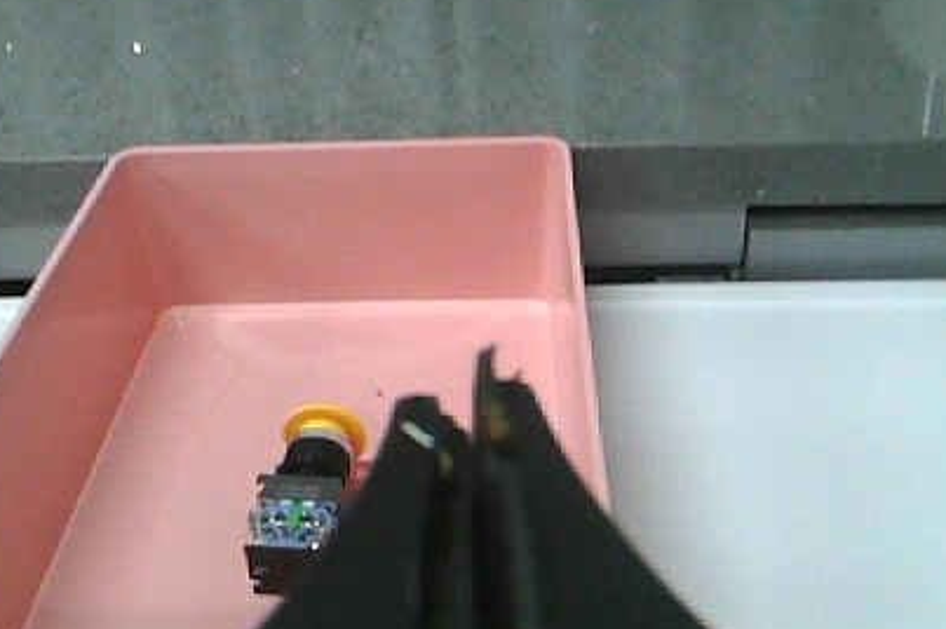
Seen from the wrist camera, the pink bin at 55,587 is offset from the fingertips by 16.6 centimeters to the left.
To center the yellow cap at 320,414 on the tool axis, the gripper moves 6.1 centimeters to the left and 21.4 centimeters down.
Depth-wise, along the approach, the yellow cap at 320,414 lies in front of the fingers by 34.4 centimeters.
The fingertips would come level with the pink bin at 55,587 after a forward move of 28.9 centimeters.
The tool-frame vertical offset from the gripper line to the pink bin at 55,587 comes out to 26.1 centimeters down.
